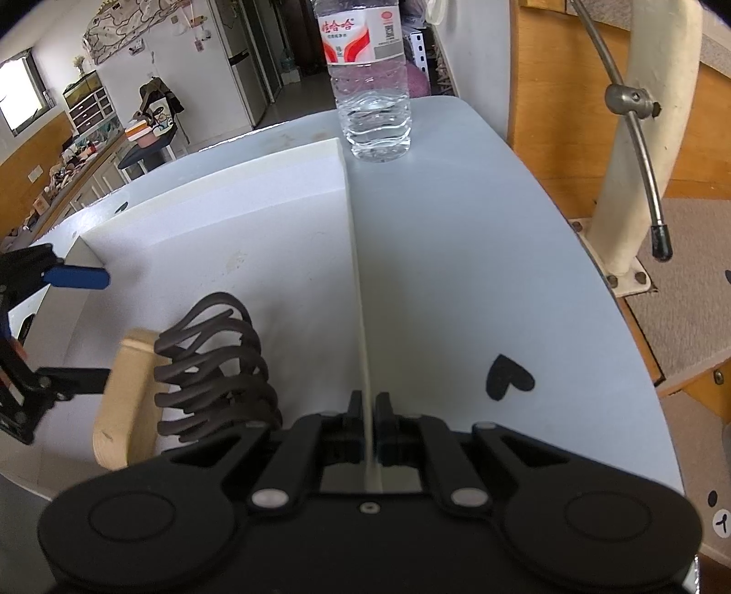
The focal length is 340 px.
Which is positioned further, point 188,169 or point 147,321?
point 188,169

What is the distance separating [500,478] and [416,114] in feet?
1.324

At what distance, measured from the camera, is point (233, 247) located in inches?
9.94

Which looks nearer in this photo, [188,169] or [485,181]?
[485,181]

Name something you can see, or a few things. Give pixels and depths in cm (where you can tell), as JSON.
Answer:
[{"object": "staircase", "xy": [685, 320]}, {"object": "table", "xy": [457, 229], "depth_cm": 22.6}]

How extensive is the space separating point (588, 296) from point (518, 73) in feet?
0.700

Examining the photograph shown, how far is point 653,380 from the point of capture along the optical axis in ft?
0.587

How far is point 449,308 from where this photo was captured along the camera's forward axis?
189mm

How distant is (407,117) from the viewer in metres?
0.271

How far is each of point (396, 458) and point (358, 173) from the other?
0.260 metres

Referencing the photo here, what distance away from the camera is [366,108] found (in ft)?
0.815

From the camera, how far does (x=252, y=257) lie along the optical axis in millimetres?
242

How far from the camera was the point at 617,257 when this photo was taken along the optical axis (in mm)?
221

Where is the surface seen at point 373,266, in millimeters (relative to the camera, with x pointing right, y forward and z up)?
(1, 217, 32)

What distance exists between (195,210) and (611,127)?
0.435 metres

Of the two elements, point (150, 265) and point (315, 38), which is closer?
point (150, 265)

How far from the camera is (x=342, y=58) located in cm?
21.1

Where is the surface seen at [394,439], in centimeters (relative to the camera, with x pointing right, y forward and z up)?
(0.6, 9.0, -3.4)
